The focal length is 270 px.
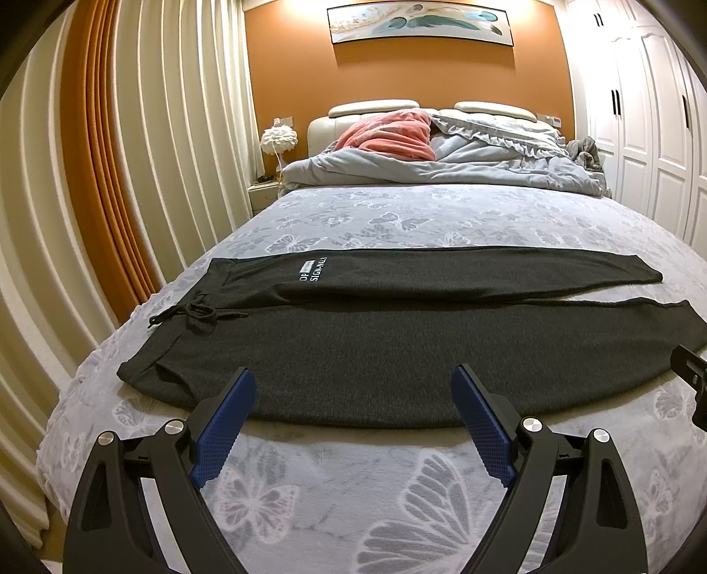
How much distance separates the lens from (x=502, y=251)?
423 millimetres

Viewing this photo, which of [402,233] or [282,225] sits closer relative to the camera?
[402,233]

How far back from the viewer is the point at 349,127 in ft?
4.761

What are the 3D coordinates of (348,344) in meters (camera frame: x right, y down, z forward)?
(-0.006, 0.048, 0.278)

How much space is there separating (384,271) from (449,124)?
128.7cm

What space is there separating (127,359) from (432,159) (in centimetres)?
124.6

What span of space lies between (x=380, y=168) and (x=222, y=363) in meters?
1.005

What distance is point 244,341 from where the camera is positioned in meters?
0.298

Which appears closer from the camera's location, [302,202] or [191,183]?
[302,202]

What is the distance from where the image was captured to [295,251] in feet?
1.727

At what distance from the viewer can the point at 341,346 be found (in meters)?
0.275

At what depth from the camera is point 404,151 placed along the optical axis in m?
1.058

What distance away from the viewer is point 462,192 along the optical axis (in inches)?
33.17

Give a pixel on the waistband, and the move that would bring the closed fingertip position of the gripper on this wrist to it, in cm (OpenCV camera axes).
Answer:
(151, 350), offset (-28.0, 3.9, 16.3)

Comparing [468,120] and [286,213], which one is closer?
[286,213]

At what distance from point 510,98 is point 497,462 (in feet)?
7.331

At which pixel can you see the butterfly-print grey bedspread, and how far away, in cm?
[354, 477], 16.4 cm

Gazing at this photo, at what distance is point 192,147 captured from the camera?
112.8 cm

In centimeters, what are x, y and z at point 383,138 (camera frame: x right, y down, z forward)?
(13.2, -73.5, 111.0)
